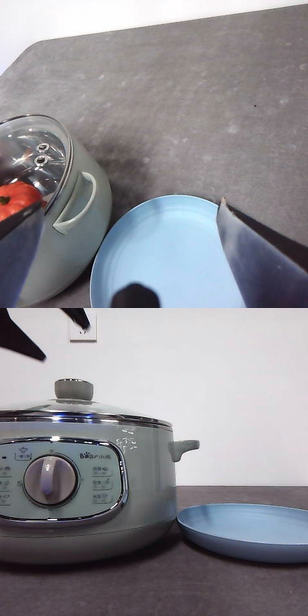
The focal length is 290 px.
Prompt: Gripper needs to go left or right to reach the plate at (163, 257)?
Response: right

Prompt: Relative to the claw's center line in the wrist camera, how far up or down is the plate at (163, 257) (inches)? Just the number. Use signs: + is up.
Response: -7.2

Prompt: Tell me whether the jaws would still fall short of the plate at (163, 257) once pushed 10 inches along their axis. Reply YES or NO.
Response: NO

